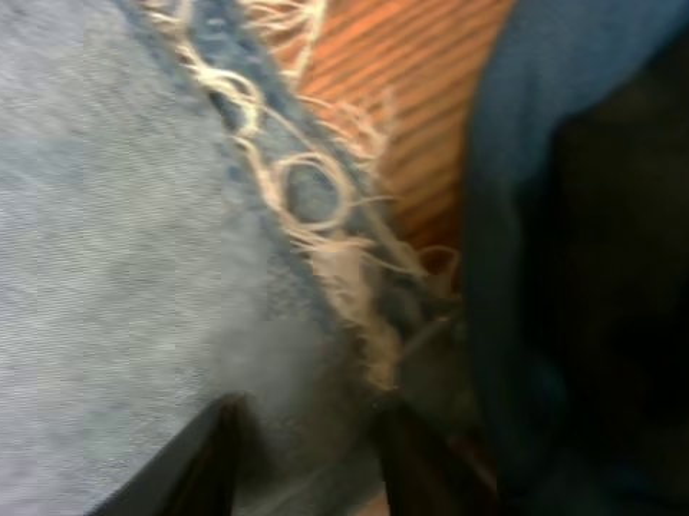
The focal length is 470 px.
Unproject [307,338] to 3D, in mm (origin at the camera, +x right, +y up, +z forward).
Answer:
(-8, -17, 100)

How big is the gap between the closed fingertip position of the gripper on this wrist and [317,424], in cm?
0.6

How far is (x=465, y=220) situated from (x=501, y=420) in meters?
0.035

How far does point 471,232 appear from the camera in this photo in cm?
8.6

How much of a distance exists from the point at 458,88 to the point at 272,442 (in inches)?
3.34

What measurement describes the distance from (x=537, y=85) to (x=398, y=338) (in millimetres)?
54

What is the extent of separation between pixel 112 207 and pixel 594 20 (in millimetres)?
101

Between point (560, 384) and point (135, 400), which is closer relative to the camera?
point (560, 384)

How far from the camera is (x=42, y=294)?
0.333ft

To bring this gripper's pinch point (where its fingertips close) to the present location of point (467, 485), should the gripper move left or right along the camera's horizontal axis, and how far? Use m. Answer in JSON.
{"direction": "right", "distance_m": 0.023}

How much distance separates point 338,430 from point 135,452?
4.7 cm

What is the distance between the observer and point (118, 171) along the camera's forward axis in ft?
0.329

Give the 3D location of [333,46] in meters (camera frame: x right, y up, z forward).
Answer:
(-0.002, 0.045, 0.098)

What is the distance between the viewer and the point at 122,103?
0.099m

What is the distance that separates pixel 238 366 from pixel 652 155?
0.086m

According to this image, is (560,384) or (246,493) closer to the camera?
(560,384)

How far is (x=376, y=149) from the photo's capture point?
0.098m

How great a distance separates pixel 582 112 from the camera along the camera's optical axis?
0.281ft

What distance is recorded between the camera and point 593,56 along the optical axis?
3.29 inches

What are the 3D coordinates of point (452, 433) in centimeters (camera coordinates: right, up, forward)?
(2.2, -3.7, 9.9)

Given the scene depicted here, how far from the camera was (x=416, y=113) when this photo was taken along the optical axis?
9.8 cm

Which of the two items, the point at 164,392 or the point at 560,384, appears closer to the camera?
the point at 560,384

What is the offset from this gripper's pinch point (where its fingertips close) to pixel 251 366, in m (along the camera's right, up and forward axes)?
(-0.013, 0.011, 0.006)

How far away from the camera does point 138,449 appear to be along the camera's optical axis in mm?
102
